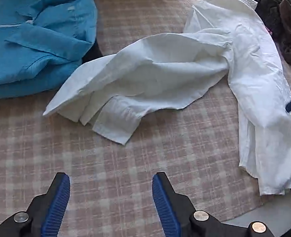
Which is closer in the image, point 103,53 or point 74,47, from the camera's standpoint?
point 74,47

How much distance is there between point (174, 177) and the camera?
0.916ft

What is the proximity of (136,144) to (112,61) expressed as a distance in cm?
12.9

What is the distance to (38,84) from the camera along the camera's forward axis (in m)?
0.284

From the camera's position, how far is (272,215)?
0.885 feet

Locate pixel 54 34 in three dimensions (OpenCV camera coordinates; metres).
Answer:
(-0.139, -0.134, 0.277)

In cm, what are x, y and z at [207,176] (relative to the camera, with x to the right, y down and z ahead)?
(9.5, 8.5, 28.6)

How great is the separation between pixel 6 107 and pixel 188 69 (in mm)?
323

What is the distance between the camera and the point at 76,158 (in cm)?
26.9

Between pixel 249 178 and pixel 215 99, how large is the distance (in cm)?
15.2

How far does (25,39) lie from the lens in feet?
0.880

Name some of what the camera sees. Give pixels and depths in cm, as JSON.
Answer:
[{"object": "blue garment", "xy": [28, 44], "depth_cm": 26.7}, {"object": "checked cloth", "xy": [14, 157], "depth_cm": 25.1}]

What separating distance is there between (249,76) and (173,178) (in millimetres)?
257

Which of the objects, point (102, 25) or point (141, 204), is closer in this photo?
point (141, 204)

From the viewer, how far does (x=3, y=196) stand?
0.727 ft

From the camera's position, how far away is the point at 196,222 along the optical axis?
0.074 metres

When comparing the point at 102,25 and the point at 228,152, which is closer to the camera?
the point at 228,152

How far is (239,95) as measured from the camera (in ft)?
1.157
